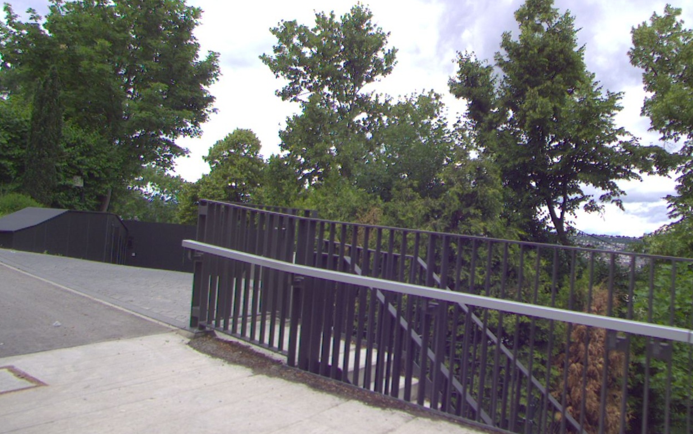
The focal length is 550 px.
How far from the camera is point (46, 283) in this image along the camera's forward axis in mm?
7878

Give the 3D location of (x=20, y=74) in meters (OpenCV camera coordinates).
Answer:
(-11.02, -4.67, 20.45)

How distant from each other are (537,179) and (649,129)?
480 centimetres

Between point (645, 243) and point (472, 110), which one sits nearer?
point (645, 243)

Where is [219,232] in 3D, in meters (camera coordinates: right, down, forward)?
(-1.27, 0.15, 5.79)

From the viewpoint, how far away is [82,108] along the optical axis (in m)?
18.9

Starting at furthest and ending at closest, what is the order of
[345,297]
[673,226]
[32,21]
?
[32,21]
[673,226]
[345,297]

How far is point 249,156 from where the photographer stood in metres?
43.1

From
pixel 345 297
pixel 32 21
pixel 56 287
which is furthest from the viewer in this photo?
pixel 32 21

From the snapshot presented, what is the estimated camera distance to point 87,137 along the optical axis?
17.7 metres

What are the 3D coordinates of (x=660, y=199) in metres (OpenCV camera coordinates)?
(12.17, -0.65, 20.14)

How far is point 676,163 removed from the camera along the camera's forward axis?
18058 mm

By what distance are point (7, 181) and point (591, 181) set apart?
17247 millimetres

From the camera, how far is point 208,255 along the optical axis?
5.76 metres

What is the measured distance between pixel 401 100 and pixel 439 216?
20553mm

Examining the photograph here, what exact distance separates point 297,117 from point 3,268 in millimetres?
17351

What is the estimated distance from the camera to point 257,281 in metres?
5.28

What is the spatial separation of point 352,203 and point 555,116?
35.9 ft

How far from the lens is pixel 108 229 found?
1442cm

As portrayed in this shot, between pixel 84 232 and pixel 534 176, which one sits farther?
pixel 534 176

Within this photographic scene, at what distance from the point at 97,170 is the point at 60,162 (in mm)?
1249

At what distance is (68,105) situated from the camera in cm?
1871

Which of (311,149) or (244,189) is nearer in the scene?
(311,149)
